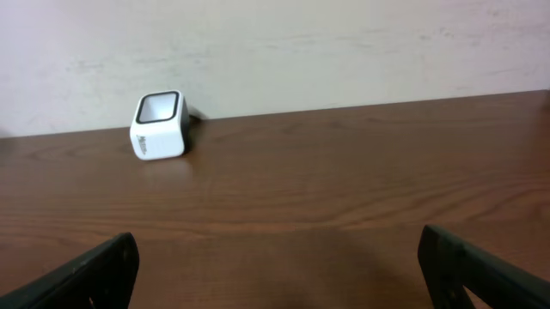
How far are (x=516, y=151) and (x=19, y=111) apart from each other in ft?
3.086

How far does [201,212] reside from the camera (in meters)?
0.358

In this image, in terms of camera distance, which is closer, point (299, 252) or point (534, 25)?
point (299, 252)

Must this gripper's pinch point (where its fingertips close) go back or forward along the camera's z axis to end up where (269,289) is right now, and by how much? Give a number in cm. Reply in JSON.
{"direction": "forward", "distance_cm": 16.0}

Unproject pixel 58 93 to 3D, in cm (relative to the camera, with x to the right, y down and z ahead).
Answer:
(-46.0, -12.8, 59.3)

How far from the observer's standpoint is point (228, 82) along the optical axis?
0.573 m

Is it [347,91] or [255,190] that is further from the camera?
[347,91]

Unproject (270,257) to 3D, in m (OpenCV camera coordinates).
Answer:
(-0.002, 0.107, 0.286)

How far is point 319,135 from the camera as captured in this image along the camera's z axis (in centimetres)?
49.7

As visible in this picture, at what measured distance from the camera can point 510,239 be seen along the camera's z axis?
270mm

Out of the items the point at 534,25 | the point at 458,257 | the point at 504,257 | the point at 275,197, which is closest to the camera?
the point at 458,257

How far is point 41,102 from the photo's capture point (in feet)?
1.980

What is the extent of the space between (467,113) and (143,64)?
24.63 inches

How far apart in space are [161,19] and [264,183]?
1.217 feet

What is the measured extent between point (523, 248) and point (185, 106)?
1.667ft

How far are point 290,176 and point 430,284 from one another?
31.3 cm

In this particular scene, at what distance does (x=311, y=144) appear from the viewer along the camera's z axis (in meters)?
0.470

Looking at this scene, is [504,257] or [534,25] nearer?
[504,257]

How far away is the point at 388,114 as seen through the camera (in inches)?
20.93

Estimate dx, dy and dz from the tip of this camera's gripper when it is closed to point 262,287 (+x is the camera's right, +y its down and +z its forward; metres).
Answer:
(-0.009, 0.090, 0.163)

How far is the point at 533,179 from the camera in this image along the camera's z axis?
0.338 meters

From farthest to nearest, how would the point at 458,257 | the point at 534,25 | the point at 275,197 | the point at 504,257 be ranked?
the point at 534,25, the point at 275,197, the point at 504,257, the point at 458,257

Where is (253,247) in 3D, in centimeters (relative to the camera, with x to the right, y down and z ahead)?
(-2.0, 10.1, 29.9)

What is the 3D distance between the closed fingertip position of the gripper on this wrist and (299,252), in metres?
0.205

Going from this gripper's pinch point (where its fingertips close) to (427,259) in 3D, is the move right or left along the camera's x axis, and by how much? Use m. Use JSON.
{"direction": "right", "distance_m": 0.051}

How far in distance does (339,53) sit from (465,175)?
1.014 ft

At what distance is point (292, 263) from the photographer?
27.5cm
